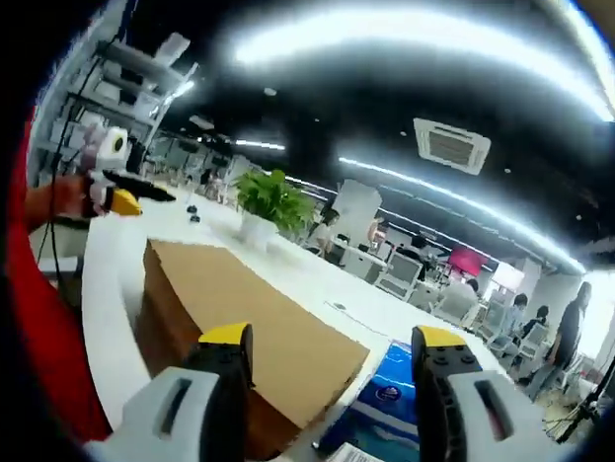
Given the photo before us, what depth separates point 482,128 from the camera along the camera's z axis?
1.450 metres

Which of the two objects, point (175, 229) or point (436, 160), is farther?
point (436, 160)

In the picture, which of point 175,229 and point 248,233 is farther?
point 248,233

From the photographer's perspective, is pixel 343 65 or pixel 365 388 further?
pixel 343 65

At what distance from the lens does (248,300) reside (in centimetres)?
21.8

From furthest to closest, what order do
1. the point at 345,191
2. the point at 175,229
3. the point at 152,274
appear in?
the point at 345,191 → the point at 175,229 → the point at 152,274

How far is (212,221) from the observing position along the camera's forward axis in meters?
0.981

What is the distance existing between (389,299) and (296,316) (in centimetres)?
85.1

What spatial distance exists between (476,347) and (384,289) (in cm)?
200.6

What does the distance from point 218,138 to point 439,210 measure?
594.3 cm

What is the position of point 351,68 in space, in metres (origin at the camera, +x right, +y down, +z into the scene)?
(0.439, -1.796, 1.733)

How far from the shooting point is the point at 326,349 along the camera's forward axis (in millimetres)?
180

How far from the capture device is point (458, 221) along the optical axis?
3.778 m

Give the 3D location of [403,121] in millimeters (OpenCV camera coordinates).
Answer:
(1206, -1431, 2218)

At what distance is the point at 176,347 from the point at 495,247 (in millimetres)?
5139

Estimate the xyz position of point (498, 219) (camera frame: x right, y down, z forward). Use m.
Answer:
(3.604, -0.249, 2.716)

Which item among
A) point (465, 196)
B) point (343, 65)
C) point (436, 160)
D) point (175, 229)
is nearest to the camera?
point (175, 229)

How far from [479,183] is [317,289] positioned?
125.00 inches

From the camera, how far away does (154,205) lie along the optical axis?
28.50 inches

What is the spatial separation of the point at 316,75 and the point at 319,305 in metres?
2.659

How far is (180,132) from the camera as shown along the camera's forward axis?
4.416 meters

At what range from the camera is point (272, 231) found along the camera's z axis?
86.1 cm

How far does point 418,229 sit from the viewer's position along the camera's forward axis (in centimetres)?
423.1
